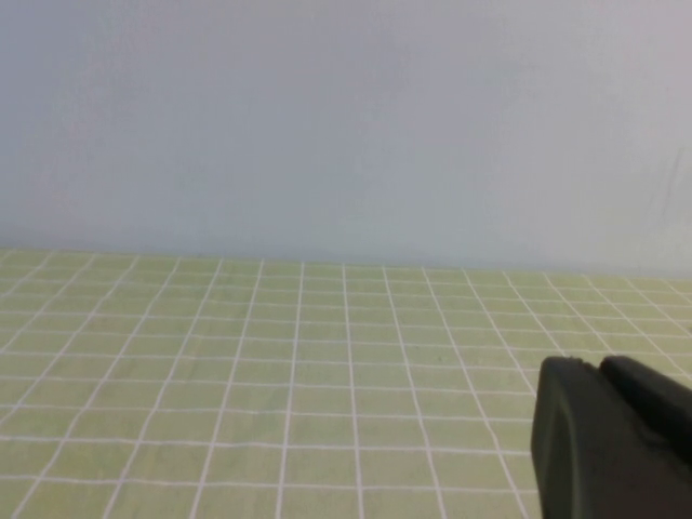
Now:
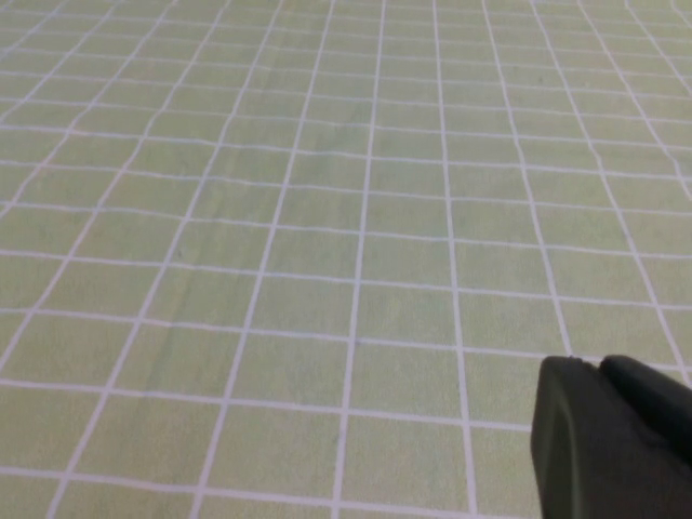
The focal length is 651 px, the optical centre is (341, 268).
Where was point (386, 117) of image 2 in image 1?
[301, 403]
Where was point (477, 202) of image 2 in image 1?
[387, 490]
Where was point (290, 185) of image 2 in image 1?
[207, 483]
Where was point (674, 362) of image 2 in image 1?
out of view
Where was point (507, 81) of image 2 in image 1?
[410, 362]
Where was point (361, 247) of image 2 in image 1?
out of view
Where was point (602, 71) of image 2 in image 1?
[492, 349]
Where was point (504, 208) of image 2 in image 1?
[412, 495]
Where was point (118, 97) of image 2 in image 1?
[43, 397]
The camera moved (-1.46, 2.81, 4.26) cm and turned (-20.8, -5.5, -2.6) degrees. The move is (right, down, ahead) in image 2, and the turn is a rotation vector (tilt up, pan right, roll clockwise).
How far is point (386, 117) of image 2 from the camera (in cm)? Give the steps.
Same point in image 1: (301, 403)
Lens distortion: small
Corrected for the turn = (301, 403) rotated by (20.8, 5.5, 2.6) degrees = (364, 163)
Parallax in y = 163 - 117 = 46 px
Pixels from centre = 163 - 268 = -105 px
Depth = (focal length * move down - pixels from centre * move ahead) / parallax = (651 * 2.81 - (-105) * 4.26) / 46 = (1829.31 - (-447.3)) / 46 = 2276.61 / 46 = 49.5 cm
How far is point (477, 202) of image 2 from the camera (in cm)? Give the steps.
Same point in image 1: (387, 490)
Lens distortion: small
Corrected for the turn = (387, 490) rotated by (20.8, 5.5, 2.6) degrees = (442, 250)
Parallax in y = 250 - 202 = 48 px
Pixels from centre = 250 - 268 = -18 px
Depth = (focal length * move down - pixels from centre * move ahead) / parallax = (651 * 2.81 - (-18) * 4.26) / 48 = (1829.31 - (-76.68)) / 48 = 1905.99 / 48 = 39.7 cm
